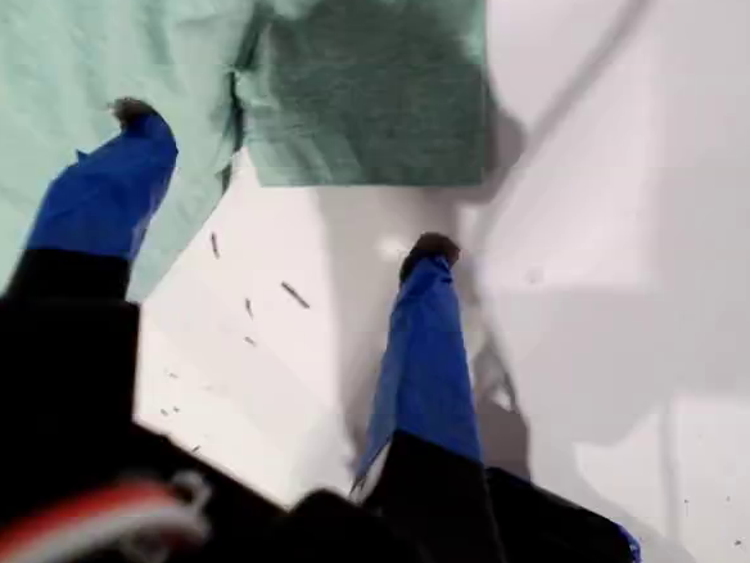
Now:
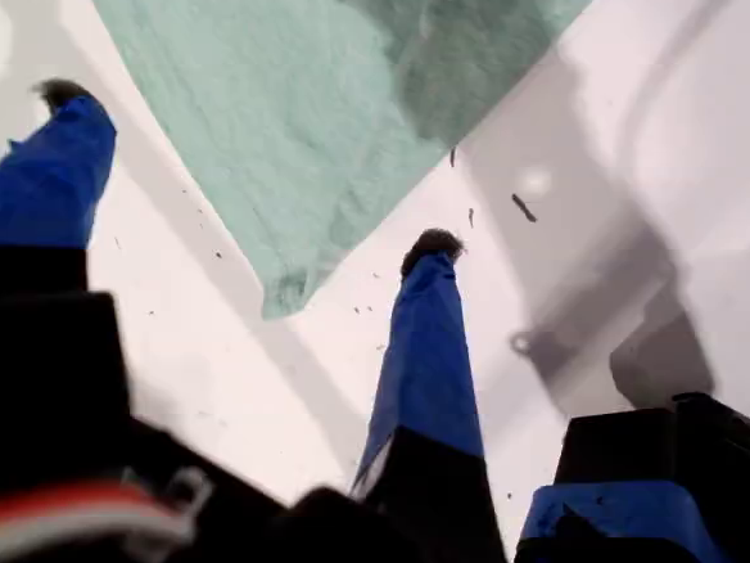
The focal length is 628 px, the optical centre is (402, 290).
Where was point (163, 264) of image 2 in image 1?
out of view
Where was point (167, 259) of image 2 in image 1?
out of view
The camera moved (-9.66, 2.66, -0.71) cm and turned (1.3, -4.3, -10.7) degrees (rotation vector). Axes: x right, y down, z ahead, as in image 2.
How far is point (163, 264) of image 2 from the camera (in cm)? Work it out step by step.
Match in image 1: out of view, so can't triangulate
Estimated depth ~ 36.8 cm
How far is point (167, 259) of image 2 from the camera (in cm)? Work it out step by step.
Match in image 1: out of view, so can't triangulate
Estimated depth ~ 36.5 cm
